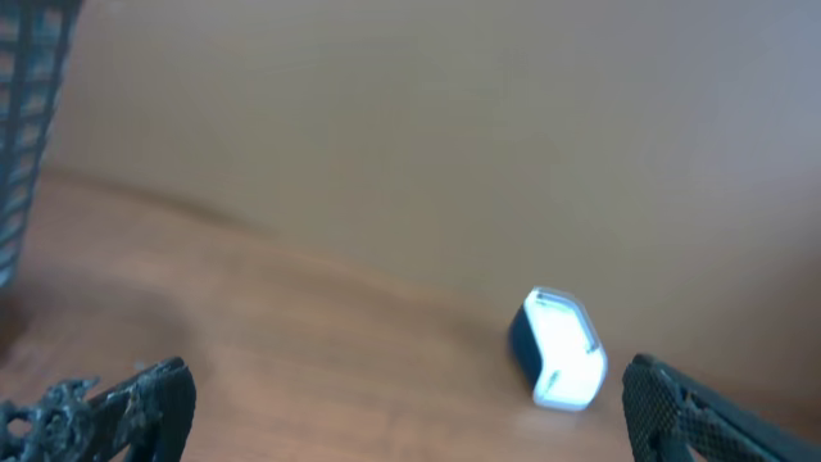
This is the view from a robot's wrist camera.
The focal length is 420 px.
Prompt: After going 70 centimetres forward, am I still short of the white barcode scanner?
Options: Yes | No
Response: No

Prompt: After going 12 centimetres forward, am I still short of the grey basket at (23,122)?
Options: No | Yes
Response: Yes

Prompt: Is the white barcode scanner to your left, gripper-wise?
Options: Yes | No
Response: No

